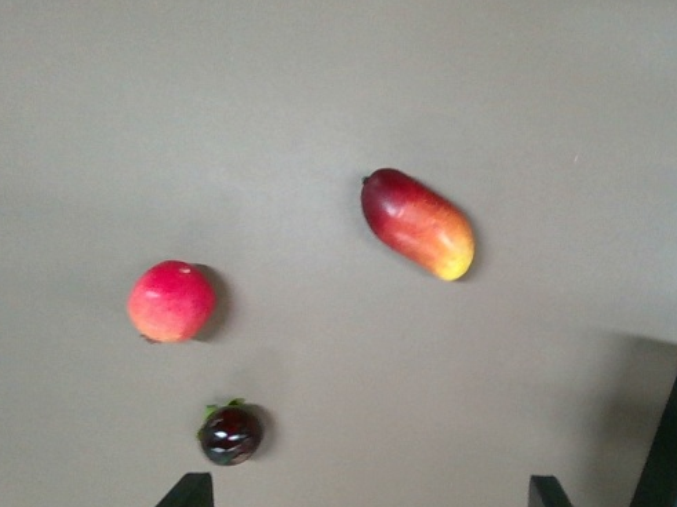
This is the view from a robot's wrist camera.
**Question:** If this picture were rotated 90 degrees counterclockwise, which of the round pinkish-red fruit at pixel (171, 301) or the oblong red-and-yellow fruit at pixel (407, 215) would be further left?
**Answer:** The oblong red-and-yellow fruit.

**Question:** To correct an aim that landed on the round pinkish-red fruit at pixel (171, 301) when the oblong red-and-yellow fruit at pixel (407, 215) was the target, which way in the image should it move, right or left?
**Answer:** Right.

**Question:** To have a horizontal scan of the image reach the round pinkish-red fruit at pixel (171, 301) only after the oblong red-and-yellow fruit at pixel (407, 215), should it begin at the right or left edge?
**Answer:** Right.

**Question:** Zoomed in at the top of this image and scrolling down, which of the oblong red-and-yellow fruit at pixel (407, 215) or the round pinkish-red fruit at pixel (171, 301) comes into view first?
**Answer:** The oblong red-and-yellow fruit.

